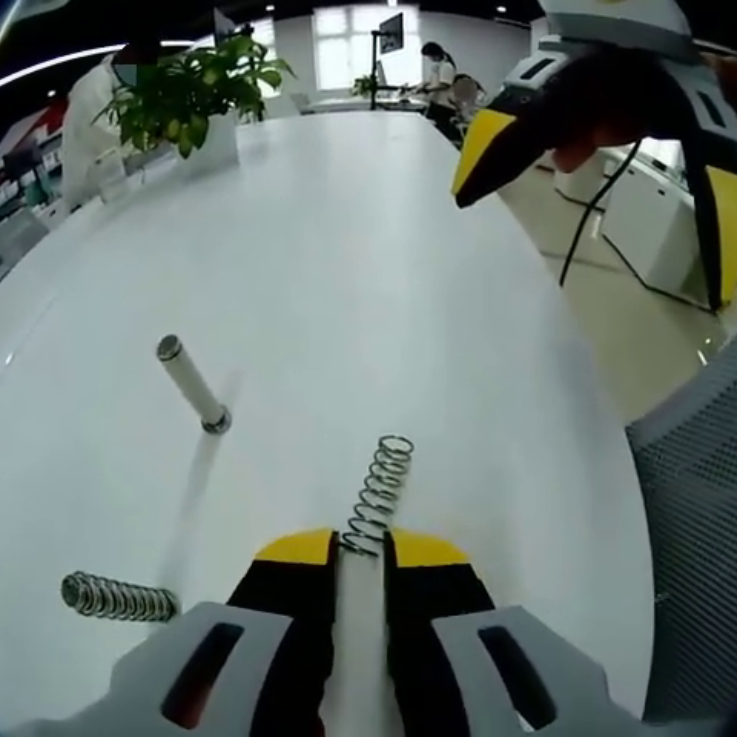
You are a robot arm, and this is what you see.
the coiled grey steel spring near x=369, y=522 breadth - 0.016 metres.
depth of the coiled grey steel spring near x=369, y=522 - 0.126 metres.
